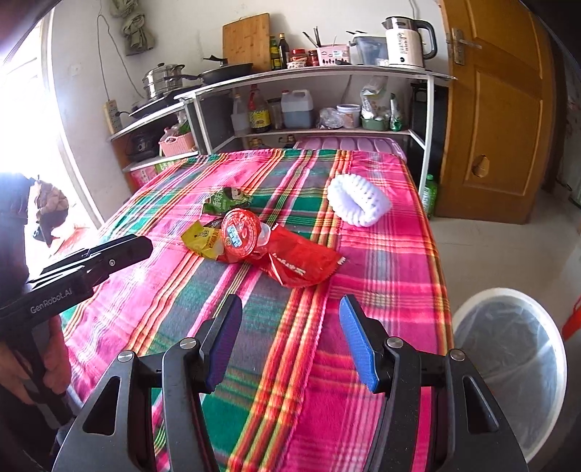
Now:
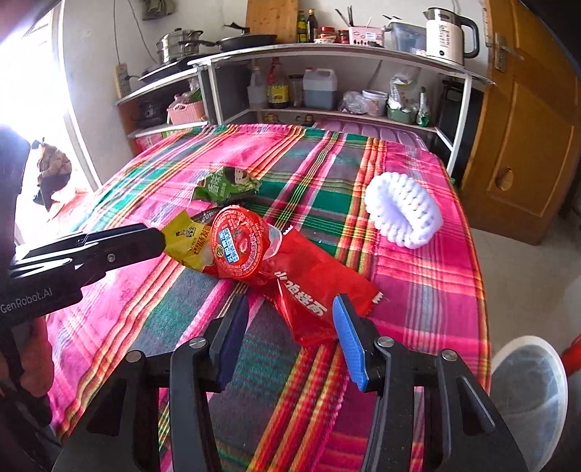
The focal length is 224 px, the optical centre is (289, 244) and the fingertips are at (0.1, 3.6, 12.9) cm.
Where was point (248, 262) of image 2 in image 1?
[248, 244]
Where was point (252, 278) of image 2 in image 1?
[252, 256]
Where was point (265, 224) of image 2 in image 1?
[257, 218]
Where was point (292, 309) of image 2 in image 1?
[279, 268]
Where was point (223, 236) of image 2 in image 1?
[230, 230]
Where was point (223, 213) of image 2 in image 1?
[229, 215]
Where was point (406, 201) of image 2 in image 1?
[356, 193]
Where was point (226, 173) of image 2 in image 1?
[225, 192]
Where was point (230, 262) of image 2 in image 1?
[236, 247]
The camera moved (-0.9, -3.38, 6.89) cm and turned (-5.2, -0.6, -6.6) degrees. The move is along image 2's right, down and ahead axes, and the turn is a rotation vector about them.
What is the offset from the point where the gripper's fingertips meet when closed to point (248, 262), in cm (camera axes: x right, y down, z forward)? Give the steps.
Match in image 1: (248, 244)
Lens distortion: small
With the camera's turn undone = (248, 244) rotated by (5.2, 0.6, 6.6) degrees = (252, 219)
Disparity in y = 219 - 262 = -43 px
Pixels from centre = 219 - 244 = -25 px
Depth = (focal length · move down - pixels from centre · move ahead) / disparity = (224 · (-3.38) - (-25) · 6.89) / (-43) = (-757.12 - (-172.25)) / (-43) = -584.87 / (-43) = 13.6 cm
Right of the camera = (x - centre x) · depth / focal length = (248 - 289) · 13.6 / 224 = -2.5 cm
Down from the camera = (y - centre y) · depth / focal length = (262 - 244) · 13.6 / 224 = 1.1 cm
Offset = (right, down, depth) - fingertips = (-2.5, 1.1, 13.6) - (0.1, 3.6, 12.9) = (-2.6, -2.5, 0.7) cm
Would closing now pinch that exact spot? no
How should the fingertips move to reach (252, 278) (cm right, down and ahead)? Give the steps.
Match in image 1: (252, 256)
Lens distortion: small
With the camera's turn undone = (252, 256) rotated by (5.2, 0.6, 6.6) degrees = (254, 232)
Disparity in y = 232 - 278 = -46 px
Pixels from centre = 232 - 244 = -12 px
Depth = (focal length · move down - pixels from centre · move ahead) / disparity = (224 · (-3.38) - (-12) · 6.89) / (-46) = (-757.12 - (-82.68)) / (-46) = -674.44 / (-46) = 14.7 cm
Right of the camera = (x - centre x) · depth / focal length = (252 - 289) · 14.7 / 224 = -2.4 cm
Down from the camera = (y - centre y) · depth / focal length = (278 - 244) · 14.7 / 224 = 2.2 cm
Offset = (right, down, depth) - fingertips = (-2.4, 2.2, 14.7) - (0.1, 3.6, 12.9) = (-2.5, -1.4, 1.8) cm
Would closing now pinch that exact spot? no
